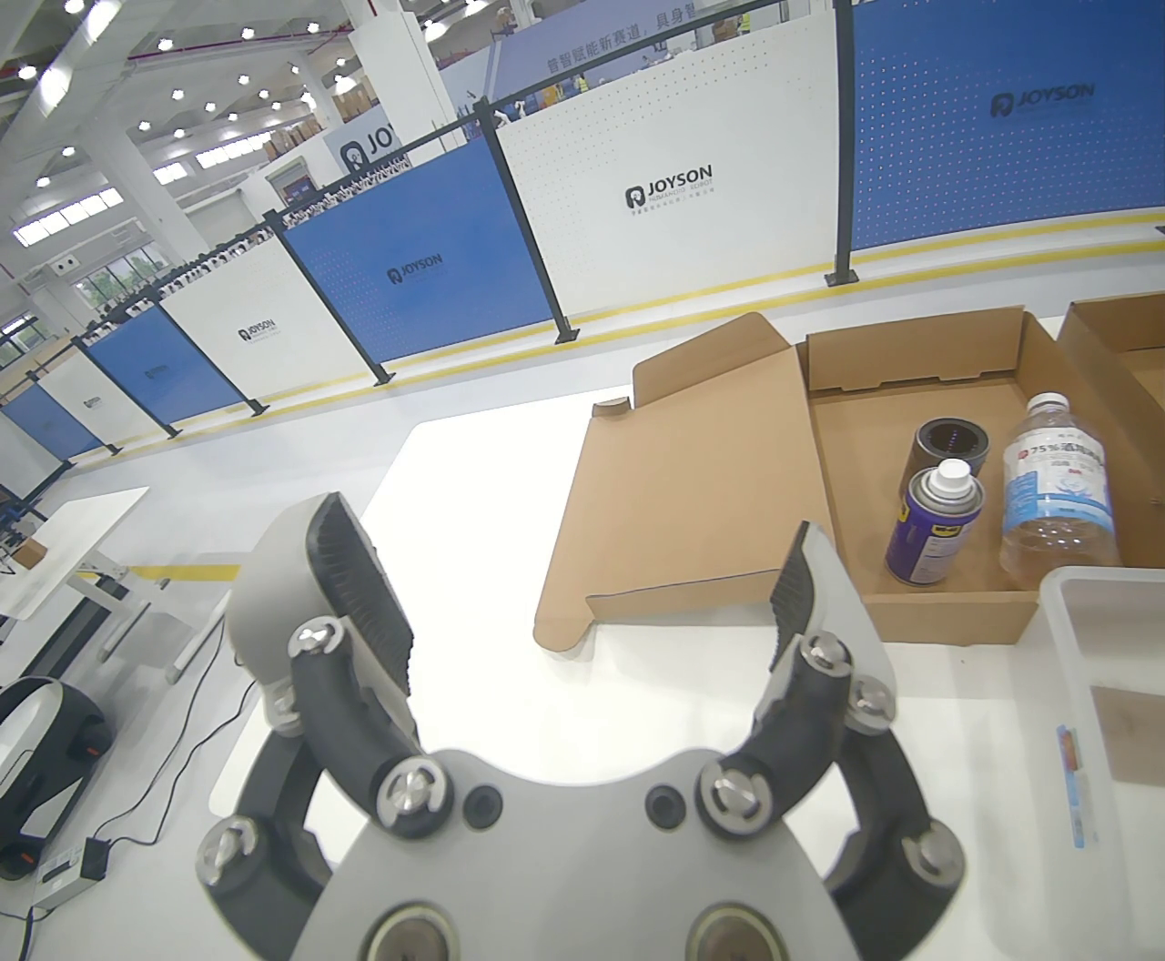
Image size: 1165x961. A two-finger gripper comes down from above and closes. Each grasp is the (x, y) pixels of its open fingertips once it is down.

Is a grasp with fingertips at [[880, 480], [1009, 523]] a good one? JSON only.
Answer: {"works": true}

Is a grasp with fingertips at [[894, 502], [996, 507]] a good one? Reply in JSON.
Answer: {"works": true}

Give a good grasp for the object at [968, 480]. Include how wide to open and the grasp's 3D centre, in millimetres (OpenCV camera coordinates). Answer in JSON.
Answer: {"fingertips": [[899, 462], [986, 550]], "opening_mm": 84, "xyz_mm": [247, 1, 286]}

